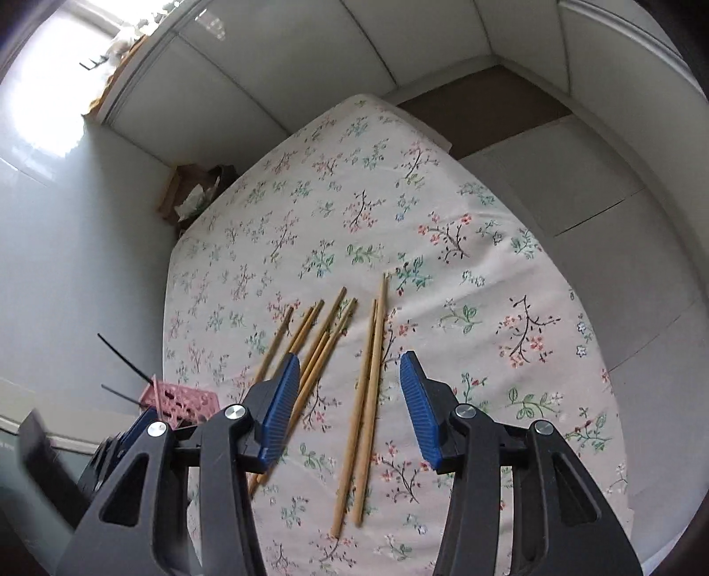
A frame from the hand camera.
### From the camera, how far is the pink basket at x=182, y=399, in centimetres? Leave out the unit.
28.2

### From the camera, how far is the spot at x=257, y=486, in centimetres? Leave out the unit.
25.3

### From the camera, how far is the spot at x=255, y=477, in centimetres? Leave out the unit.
25.6

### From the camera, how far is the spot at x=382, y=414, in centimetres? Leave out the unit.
21.7

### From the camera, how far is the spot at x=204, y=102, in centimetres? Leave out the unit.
60.4

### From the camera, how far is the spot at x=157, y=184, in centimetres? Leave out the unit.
70.0

